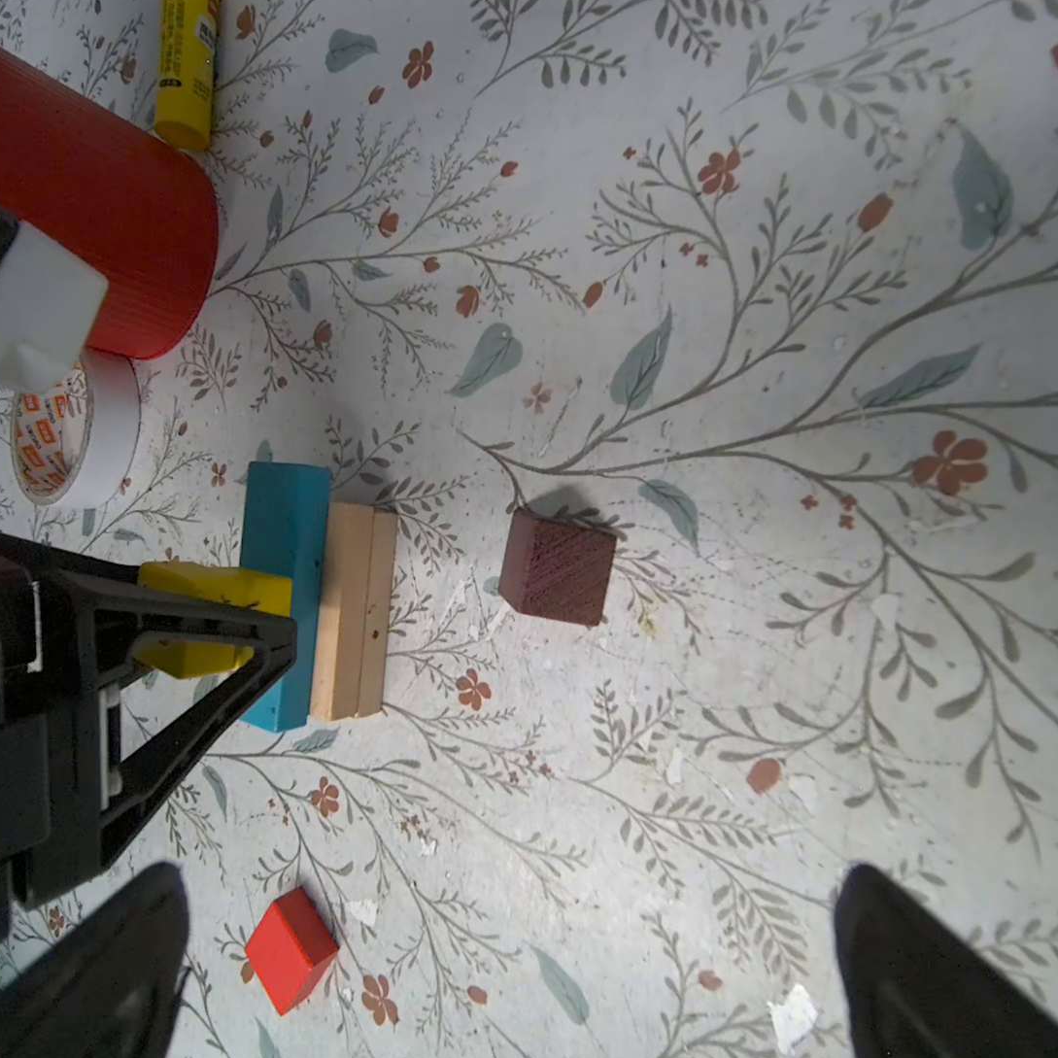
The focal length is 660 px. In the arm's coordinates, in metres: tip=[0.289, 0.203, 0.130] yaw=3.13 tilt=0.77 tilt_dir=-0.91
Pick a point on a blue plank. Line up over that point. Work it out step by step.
Blue plank: pixel (290, 490)
Where the gripper would land: (710, 748)
Gap right in the picture ≈ -0.133 m
Gap up in the picture ≈ 0.079 m
Picture right, in the arm's axes = (cos(yaw), sin(yaw)) = (cos(3.13), sin(3.13)) = (-1.000, 0.012)
Picture up, in the arm's axes = (-sin(yaw), cos(yaw)) = (-0.012, -1.000)
Move = gap right × picture right + gap up × picture up = -0.133 × (-1.000, 0.012) + 0.079 × (-0.012, -1.000) = (0.132, -0.081) m
New position = tip + move = (0.289, 0.203) + (0.132, -0.081) = (0.421, 0.122) m
Distance to move = √(0.132² + (-0.081)²) = 0.155 m
Lined up to begin with (within 0.02 m)? 0.155 ≥ 0.02, so no
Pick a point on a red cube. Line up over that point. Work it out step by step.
Red cube: pixel (290, 947)
Where the gripper would land: (710, 748)
Gap right in the picture ≈ -0.166 m
Gap up in the picture ≈ -0.086 m
Picture right, in the arm's axes = (cos(yaw), sin(yaw)) = (cos(3.13), sin(3.13)) = (-1.000, 0.012)
Picture up, in the arm's axes = (-sin(yaw), cos(yaw)) = (-0.012, -1.000)
Move = gap right × picture right + gap up × picture up = -0.166 × (-1.000, 0.012) + (-0.086) × (-0.012, -1.000) = (0.167, 0.084) m
New position = tip + move = (0.289, 0.203) + (0.167, 0.084) = (0.456, 0.287) m
Distance to move = √(0.167² + 0.084²) = 0.187 m
Lined up to begin with (within 0.02 m)? 0.187 ≥ 0.02, so no
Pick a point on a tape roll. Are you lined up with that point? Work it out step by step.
Tape roll: pixel (56, 446)
Where the gripper would land: (710, 748)
Gap right in the picture ≈ -0.385 m
Gap up in the picture ≈ 0.133 m
Picture right, in the arm's axes = (cos(yaw), sin(yaw)) = (cos(3.13), sin(3.13)) = (-1.000, 0.012)
Picture up, in the arm's axes = (-sin(yaw), cos(yaw)) = (-0.012, -1.000)
Move = gap right × picture right + gap up × picture up = -0.385 × (-1.000, 0.012) + 0.133 × (-0.012, -1.000) = (0.383, -0.138) m
New position = tip + move = (0.289, 0.203) + (0.383, -0.138) = (0.672, 0.065) m
Distance to move = √(0.383² + (-0.138)²) = 0.407 m
Lined up (within 0.02 m)? 0.407 ≥ 0.02, so no
